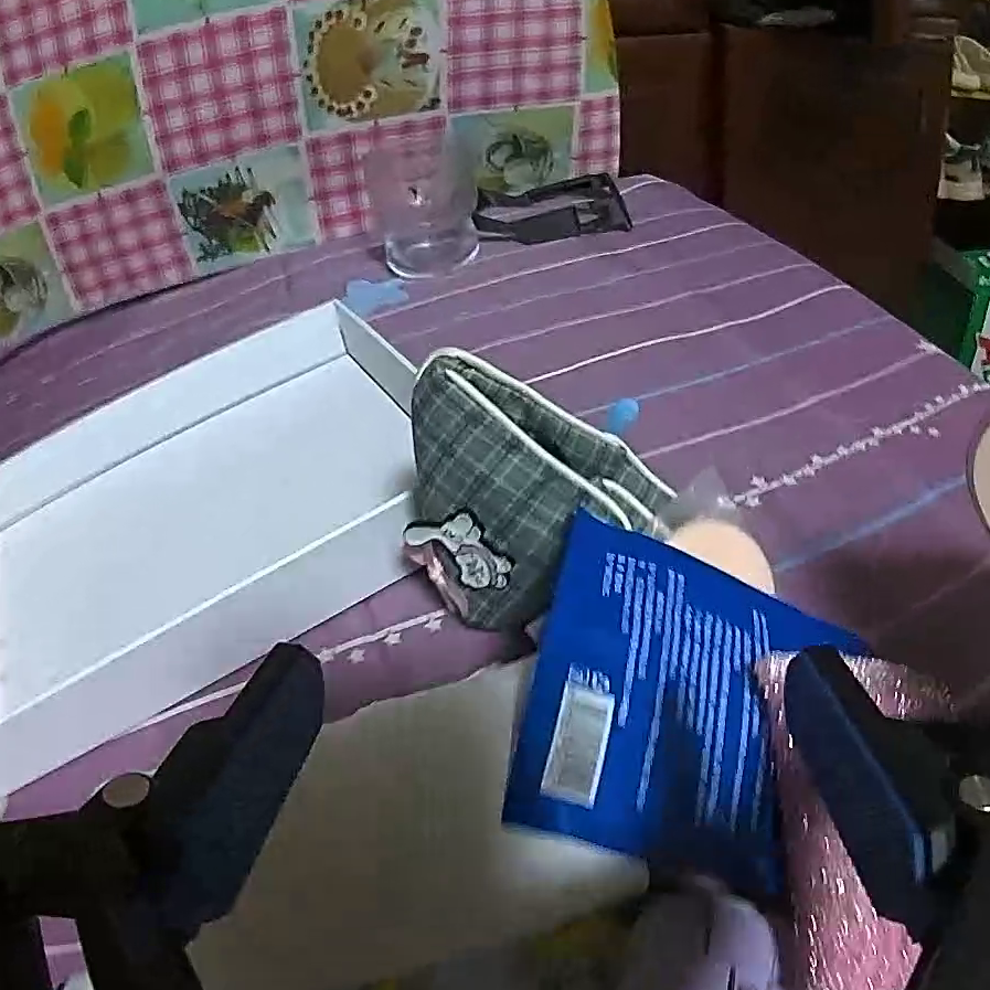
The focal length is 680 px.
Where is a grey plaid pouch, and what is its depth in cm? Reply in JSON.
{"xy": [523, 490], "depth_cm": 20.6}
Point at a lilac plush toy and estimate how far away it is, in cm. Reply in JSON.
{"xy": [712, 976], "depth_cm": 12.9}
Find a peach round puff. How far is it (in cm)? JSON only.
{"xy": [732, 549], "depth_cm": 22.3}
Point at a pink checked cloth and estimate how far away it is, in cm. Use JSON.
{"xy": [206, 3], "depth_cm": 37.0}
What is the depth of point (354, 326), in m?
0.371
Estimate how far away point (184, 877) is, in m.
0.062
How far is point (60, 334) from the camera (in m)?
0.508
